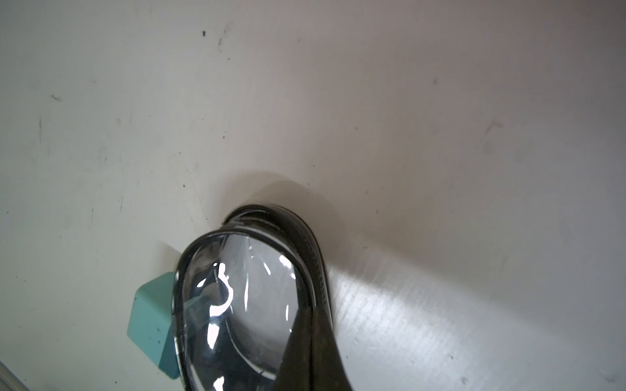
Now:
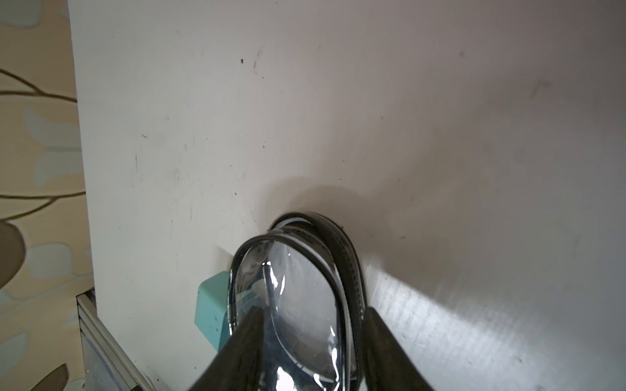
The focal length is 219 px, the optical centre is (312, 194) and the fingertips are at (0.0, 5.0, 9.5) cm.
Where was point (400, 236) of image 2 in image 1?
[363, 246]
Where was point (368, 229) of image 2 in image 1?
[334, 236]
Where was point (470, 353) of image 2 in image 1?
[413, 353]
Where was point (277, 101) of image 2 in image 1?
[244, 89]
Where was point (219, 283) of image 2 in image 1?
[163, 287]
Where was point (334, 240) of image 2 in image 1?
[298, 234]
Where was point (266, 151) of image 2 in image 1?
[226, 142]
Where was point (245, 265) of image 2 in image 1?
[195, 265]
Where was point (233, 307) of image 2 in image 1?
[180, 317]
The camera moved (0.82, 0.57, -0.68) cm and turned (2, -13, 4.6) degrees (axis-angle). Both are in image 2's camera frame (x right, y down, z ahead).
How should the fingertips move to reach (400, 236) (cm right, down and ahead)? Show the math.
In image 1: (363, 246)
Lens distortion: small
Without the rotation = (363, 246) rotated by (-2, 13, -4.6) degrees = (425, 252)
Disparity in x = 425 - 400 = 25 px
Pixels from centre = 425 - 312 = 113 px
Depth = (focal length * move right - pixels from centre * move ahead) / disparity = (219 * 0.82 - 113 * (-0.68)) / 25 = (179.58 - (-76.84)) / 25 = 256.42 / 25 = 10.3 cm
Right of the camera ~ 4.1 cm
Down from the camera ~ 1.8 cm
From the fingertips = (right, down, depth) - fingertips = (4.1, 1.8, 10.3) - (0.0, 5.0, 9.5) = (4.1, -3.2, 0.8) cm
Between the fingers? no
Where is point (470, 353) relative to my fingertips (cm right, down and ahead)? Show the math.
In image 1: (413, 353)
Lens distortion: small
Without the rotation = (413, 353) rotated by (-2, 13, -4.6) degrees = (502, 379)
Disparity in x = 502 - 470 = 32 px
Pixels from centre = 502 - 312 = 190 px
Depth = (focal length * move right - pixels from centre * move ahead) / disparity = (219 * 0.82 - 190 * (-0.68)) / 32 = (179.58 - (-129.2)) / 32 = 308.78 / 32 = 9.6 cm
Right of the camera ~ 7.0 cm
Down from the camera ~ 6.6 cm
From the fingertips = (right, down, depth) - fingertips = (7.0, 6.6, 9.6) - (0.0, 5.0, 9.5) = (7.0, 1.6, 0.1) cm
Between the fingers? no
